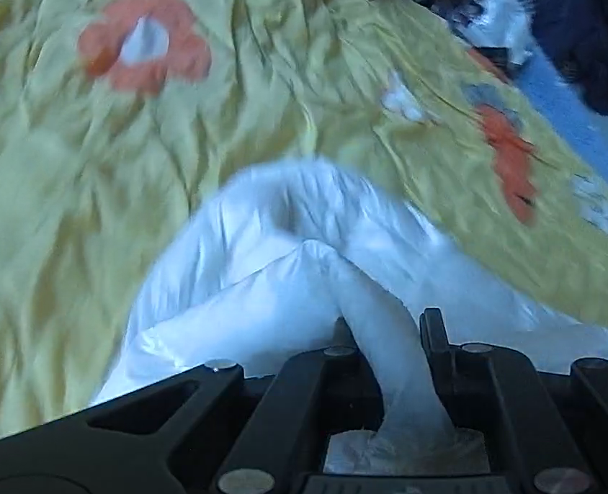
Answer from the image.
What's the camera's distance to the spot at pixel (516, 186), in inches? 20.1 in or so.
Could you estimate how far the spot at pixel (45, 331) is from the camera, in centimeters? About 21.4 cm.
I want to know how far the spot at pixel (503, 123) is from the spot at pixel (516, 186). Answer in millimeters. 91 mm
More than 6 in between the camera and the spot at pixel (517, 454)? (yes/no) no
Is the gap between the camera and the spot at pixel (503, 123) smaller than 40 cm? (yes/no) no
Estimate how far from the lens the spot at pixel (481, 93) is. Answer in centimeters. The camera is 57.0 cm from the spot at pixel (481, 93).
